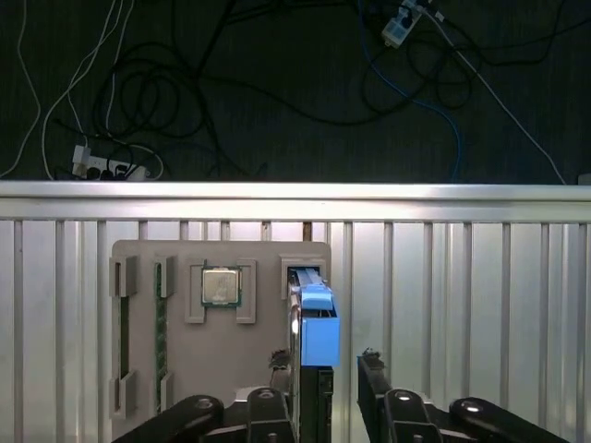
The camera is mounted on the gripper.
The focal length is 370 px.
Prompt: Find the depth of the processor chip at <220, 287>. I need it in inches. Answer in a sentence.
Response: In camera coordinates, the processor chip at <220, 287> has a depth of 13.1 in.

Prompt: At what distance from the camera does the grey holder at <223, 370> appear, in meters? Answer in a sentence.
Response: From where the picture was taken, the grey holder at <223, 370> is about 0.346 m away.

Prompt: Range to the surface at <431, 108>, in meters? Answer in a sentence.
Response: Relative to the camera, the surface at <431, 108> sits at a depth of 1.174 m.

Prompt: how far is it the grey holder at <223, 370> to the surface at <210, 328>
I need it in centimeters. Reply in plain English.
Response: Straight-line distance, the grey holder at <223, 370> to the surface at <210, 328>: 4.3 cm.

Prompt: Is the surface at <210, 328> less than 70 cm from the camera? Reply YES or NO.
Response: YES

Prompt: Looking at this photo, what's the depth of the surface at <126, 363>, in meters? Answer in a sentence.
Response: The surface at <126, 363> is at a depth of 0.338 m.

